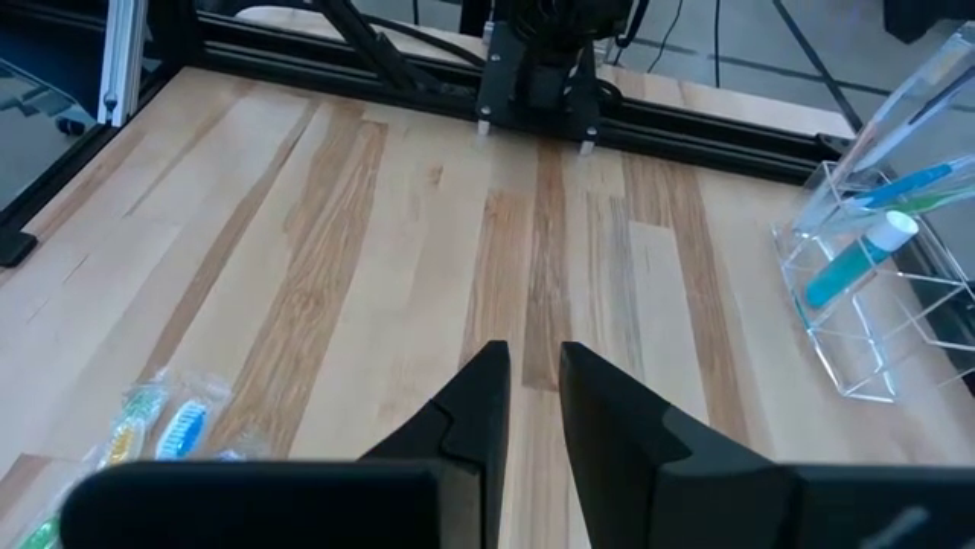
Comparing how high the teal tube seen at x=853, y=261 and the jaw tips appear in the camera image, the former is higher.
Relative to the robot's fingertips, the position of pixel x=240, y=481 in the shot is lower.
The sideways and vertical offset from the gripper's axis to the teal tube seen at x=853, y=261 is 27.2 centimeters to the right and 6.7 centimeters down.
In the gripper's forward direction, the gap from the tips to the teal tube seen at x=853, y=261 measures 26.5 centimeters.
